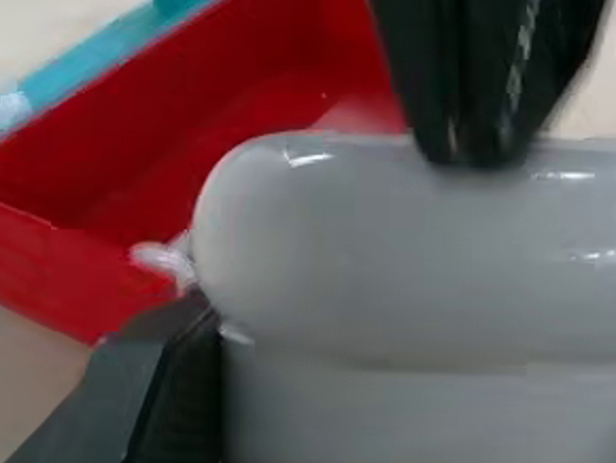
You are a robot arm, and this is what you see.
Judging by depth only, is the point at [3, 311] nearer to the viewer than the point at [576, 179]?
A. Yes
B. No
B
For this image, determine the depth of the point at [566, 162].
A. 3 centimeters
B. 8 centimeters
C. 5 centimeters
B
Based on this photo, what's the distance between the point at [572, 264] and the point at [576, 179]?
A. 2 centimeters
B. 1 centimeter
B
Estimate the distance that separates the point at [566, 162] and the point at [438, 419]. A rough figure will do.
3 centimeters.
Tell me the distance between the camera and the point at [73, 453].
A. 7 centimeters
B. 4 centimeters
A
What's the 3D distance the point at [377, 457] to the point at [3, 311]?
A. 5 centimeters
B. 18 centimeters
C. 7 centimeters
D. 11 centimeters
B
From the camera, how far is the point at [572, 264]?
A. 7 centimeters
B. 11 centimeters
A
